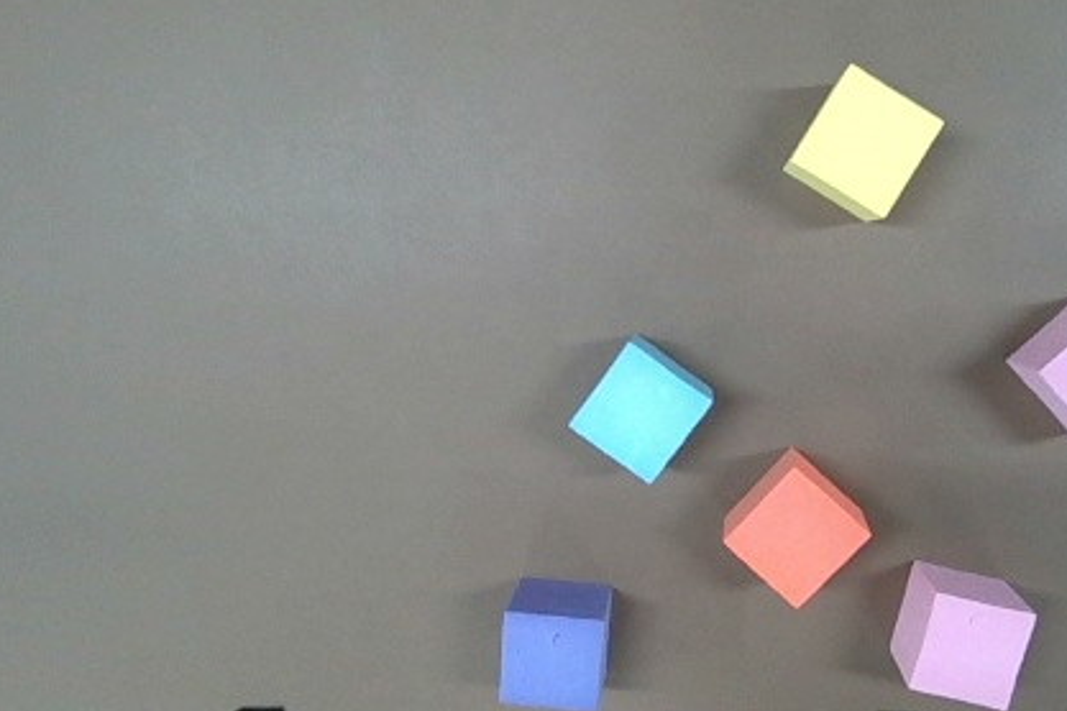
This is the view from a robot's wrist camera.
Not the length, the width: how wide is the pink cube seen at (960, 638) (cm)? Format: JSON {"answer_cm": 7.4}
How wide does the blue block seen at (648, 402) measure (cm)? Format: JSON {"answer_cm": 5.8}
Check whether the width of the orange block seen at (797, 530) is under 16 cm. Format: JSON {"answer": true}
